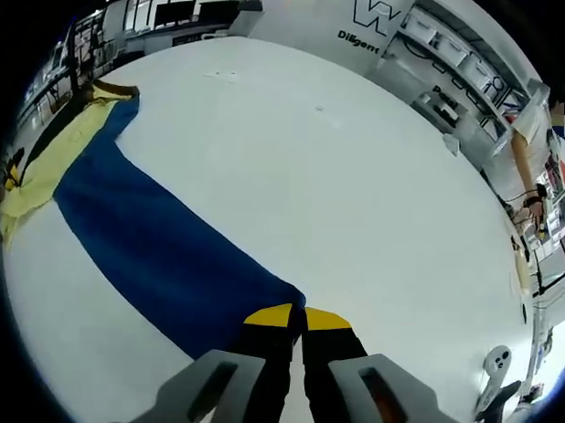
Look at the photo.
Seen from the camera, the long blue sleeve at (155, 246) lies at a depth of 12.0 cm.
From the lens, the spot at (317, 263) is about 14.9 cm away.
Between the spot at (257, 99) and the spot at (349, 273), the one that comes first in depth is the spot at (349, 273).
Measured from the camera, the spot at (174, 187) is 15.5 cm away.
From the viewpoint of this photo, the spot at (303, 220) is 16.8 cm away.
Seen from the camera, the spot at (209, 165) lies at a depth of 17.6 cm.
